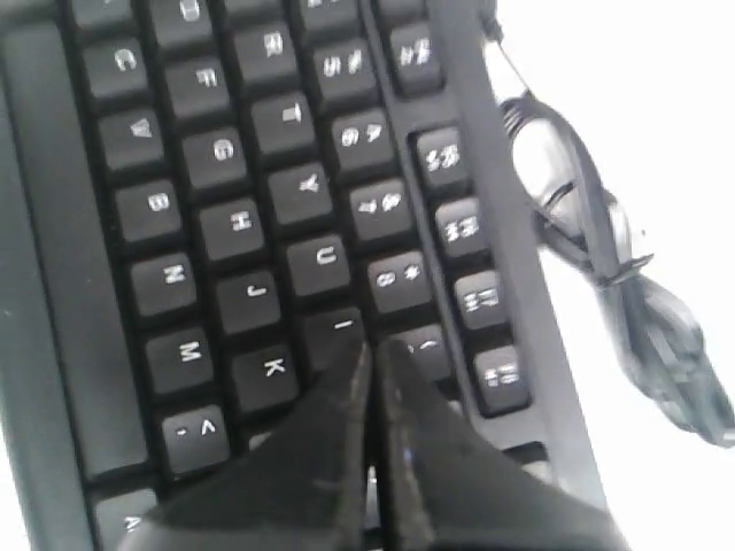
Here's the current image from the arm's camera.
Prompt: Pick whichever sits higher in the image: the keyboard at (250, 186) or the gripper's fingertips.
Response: The keyboard at (250, 186) is higher in the image.

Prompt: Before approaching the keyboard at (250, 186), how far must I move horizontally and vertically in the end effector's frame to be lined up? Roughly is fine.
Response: The gripper should go 3 cm to the left and 4 cm up.

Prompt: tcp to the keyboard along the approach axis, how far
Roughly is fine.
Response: Around 4 cm forward.

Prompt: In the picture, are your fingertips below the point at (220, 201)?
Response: Yes.

